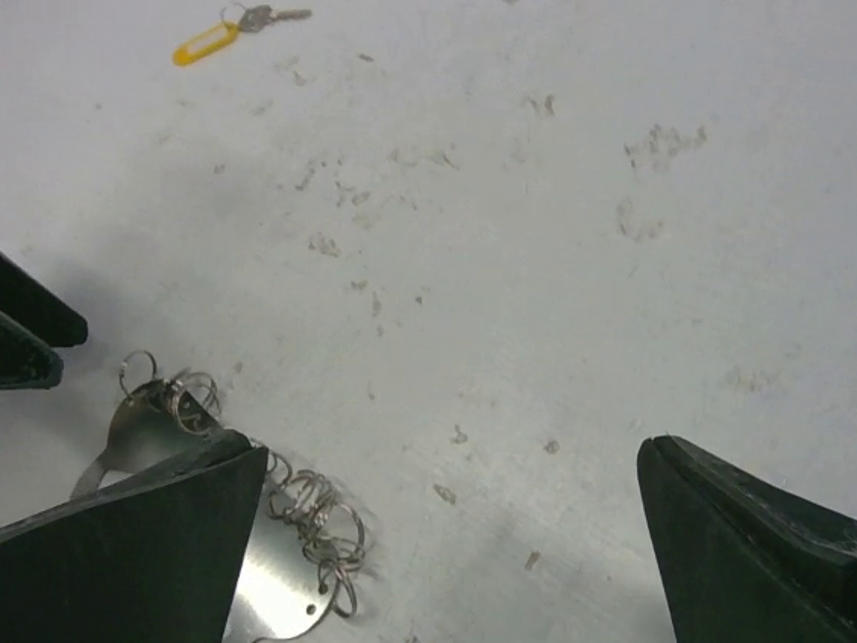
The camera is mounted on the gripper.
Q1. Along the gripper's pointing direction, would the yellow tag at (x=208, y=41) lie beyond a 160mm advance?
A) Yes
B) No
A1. A

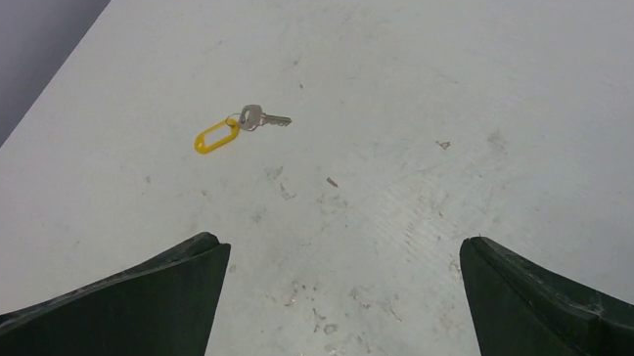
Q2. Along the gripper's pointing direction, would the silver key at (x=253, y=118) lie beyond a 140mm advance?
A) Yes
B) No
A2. A

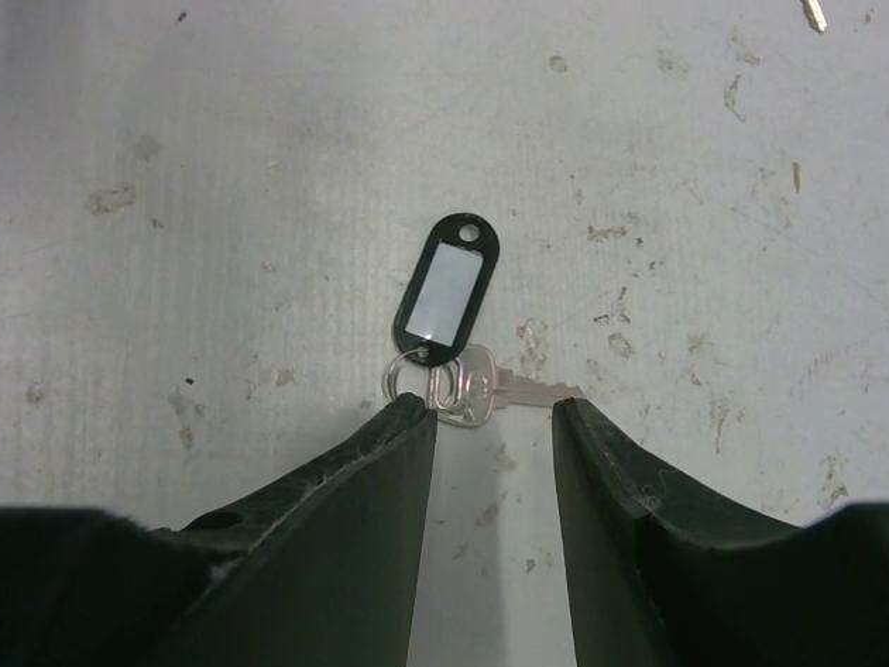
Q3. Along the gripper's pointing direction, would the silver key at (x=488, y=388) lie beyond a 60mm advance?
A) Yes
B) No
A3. B

